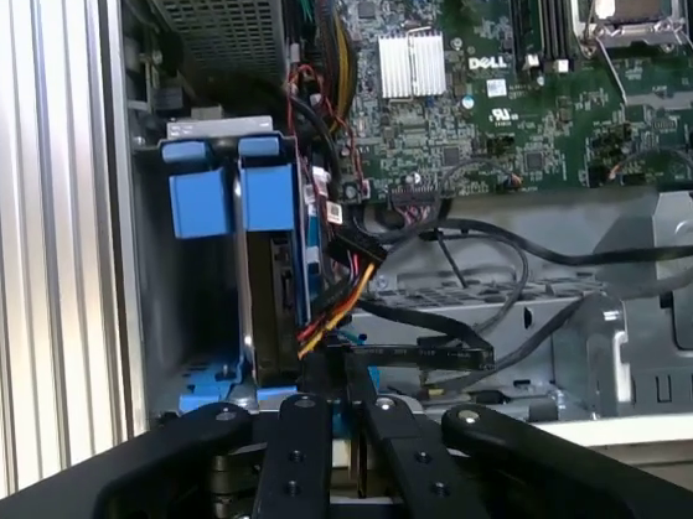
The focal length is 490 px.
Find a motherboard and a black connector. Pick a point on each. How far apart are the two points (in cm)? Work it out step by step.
Motherboard: pixel (527, 48), depth ≈ 32.4 cm
Black connector: pixel (348, 239), depth ≈ 20.0 cm
Difference across the image ≈ 18.1 cm
Depth difference = 32.4 − 20.0 = 12.4 cm
Straight-line distance = √(difference across the image² + depth difference²) = √(18.1² + 12.4²) = 21.9 cm
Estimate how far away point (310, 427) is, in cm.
10.0
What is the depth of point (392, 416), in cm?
10.7
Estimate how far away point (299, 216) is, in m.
0.210
